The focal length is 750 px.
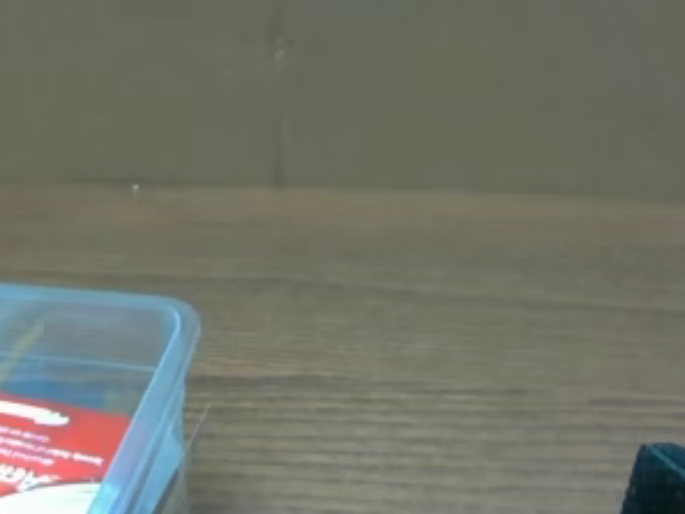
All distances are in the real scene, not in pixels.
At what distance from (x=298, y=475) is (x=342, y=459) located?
23 mm

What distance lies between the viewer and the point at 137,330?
30.0cm

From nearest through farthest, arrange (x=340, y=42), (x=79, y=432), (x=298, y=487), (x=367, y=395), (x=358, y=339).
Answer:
(x=79, y=432), (x=298, y=487), (x=367, y=395), (x=358, y=339), (x=340, y=42)

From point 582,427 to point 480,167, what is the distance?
0.280 m

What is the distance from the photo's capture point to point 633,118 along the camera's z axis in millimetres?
589

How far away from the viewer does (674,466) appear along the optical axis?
0.090m

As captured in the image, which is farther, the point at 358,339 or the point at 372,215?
the point at 372,215

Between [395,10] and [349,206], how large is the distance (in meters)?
0.156

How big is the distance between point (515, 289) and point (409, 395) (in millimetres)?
131

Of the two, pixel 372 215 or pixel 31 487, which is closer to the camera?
pixel 31 487

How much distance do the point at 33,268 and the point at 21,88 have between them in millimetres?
187

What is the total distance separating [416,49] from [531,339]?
246mm

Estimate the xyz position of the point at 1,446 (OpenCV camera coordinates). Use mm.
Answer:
(-126, 70, 267)

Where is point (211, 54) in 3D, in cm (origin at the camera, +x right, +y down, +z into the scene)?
(-10.6, -16.3, 58.5)

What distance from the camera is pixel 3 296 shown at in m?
0.301

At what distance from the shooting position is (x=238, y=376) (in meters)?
0.416

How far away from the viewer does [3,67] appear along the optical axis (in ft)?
1.977

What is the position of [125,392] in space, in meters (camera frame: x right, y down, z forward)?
(-0.093, 0.058, 0.316)

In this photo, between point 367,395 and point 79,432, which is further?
point 367,395

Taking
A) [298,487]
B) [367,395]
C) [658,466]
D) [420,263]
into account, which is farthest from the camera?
[420,263]

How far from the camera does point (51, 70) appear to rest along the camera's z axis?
60.1 centimetres

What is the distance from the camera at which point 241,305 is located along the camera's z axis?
47.8 centimetres

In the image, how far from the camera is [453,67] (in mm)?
578
